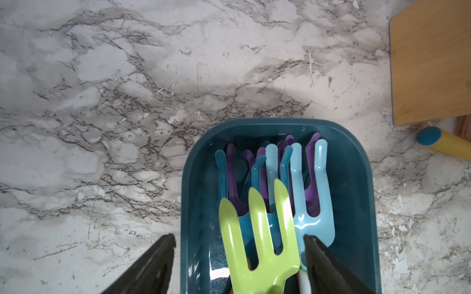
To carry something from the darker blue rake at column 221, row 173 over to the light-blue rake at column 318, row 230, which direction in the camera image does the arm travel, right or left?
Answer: Right.
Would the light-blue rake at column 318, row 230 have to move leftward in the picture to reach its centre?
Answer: Yes.
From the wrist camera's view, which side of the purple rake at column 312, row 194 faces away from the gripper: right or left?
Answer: Right.
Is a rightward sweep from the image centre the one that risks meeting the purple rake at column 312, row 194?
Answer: Yes.
